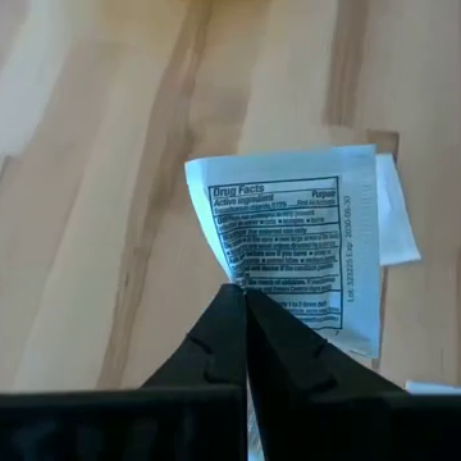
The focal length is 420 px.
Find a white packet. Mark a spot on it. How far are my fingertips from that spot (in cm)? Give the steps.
Where the fingertips would meet: at (249, 306), depth ~ 11.0 cm
White packet: at (286, 206), depth ~ 10.6 cm
Ahead = object depth - fingertip depth = 10.6 - 11.0 = -0.4 cm
Right of the fingertips ~ 0.9 cm
Down from the fingertips ~ -2.6 cm
Total distance = sqrt(ahead**2 + right**2 + down**2) = sqrt((-0.4)**2 + 0.9**2 + (-2.6)**2) = 2.8 cm
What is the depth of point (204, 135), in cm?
24.7
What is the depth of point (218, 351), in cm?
7.1
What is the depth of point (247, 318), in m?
0.09
